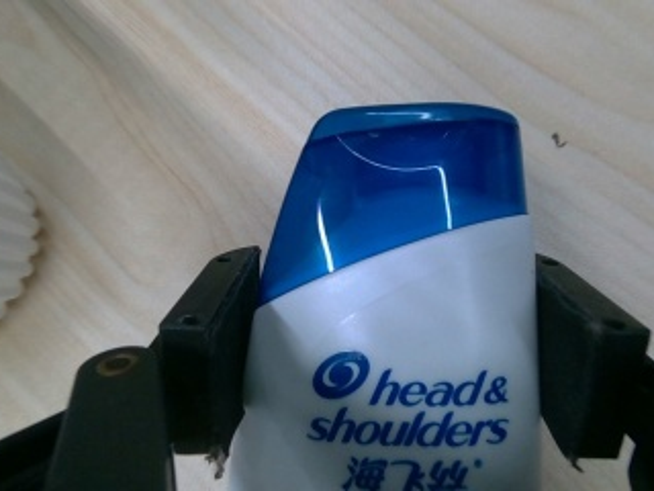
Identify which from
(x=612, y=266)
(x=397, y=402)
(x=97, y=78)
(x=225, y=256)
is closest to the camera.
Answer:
(x=397, y=402)

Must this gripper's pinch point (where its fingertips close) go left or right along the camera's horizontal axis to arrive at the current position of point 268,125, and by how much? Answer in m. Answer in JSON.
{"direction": "left", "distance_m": 0.029}

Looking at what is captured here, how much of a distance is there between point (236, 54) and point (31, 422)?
0.397 ft

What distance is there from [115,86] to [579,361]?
144mm

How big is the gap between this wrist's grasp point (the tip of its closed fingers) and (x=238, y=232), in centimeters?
4.1

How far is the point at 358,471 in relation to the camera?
7.3cm

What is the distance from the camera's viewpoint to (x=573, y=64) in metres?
0.128

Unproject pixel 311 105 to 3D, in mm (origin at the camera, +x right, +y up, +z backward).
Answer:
(-4, 42, -133)

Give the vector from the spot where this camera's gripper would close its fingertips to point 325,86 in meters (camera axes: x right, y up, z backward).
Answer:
(-0.012, 0.054, -0.021)

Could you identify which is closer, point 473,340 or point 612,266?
point 473,340

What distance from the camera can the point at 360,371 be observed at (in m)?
0.072

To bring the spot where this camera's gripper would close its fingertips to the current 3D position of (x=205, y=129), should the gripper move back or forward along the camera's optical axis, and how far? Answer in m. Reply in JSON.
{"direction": "forward", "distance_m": 0.022}

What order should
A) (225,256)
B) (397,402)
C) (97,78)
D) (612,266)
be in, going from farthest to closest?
1. (97,78)
2. (612,266)
3. (225,256)
4. (397,402)

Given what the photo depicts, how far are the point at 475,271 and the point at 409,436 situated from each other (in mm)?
29

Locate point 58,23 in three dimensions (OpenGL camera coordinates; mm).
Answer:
(-87, 72, -145)

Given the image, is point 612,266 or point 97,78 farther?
point 97,78

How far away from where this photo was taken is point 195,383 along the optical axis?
69mm

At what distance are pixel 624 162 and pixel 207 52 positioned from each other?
0.417 feet

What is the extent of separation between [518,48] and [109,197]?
0.129m

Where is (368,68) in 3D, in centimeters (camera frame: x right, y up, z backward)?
(1.3, 5.3, -13.3)

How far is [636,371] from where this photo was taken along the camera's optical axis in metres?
0.066

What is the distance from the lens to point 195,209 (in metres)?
0.130

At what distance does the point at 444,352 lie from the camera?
0.234ft

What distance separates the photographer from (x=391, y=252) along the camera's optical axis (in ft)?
0.240

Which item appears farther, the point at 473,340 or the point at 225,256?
the point at 225,256

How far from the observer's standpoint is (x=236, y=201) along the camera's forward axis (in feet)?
0.424

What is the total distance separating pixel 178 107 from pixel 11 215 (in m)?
0.054
